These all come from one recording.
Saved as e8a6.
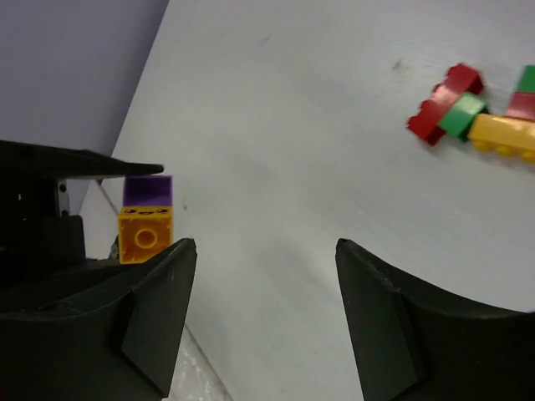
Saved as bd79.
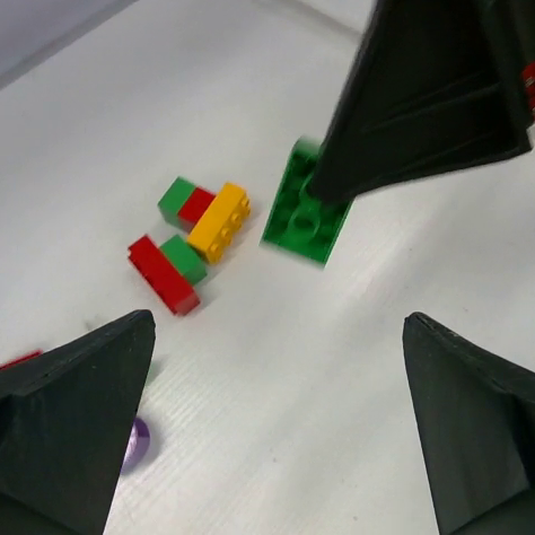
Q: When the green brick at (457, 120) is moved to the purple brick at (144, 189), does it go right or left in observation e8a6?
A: left
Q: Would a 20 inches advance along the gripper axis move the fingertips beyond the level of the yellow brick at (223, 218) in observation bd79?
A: yes
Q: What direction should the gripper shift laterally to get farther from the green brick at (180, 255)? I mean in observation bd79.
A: right
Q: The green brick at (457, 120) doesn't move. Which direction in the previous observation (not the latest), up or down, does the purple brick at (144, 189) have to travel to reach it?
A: up
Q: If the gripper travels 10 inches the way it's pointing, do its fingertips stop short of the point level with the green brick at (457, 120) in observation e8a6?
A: no
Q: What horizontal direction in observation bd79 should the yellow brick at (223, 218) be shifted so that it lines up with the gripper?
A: right
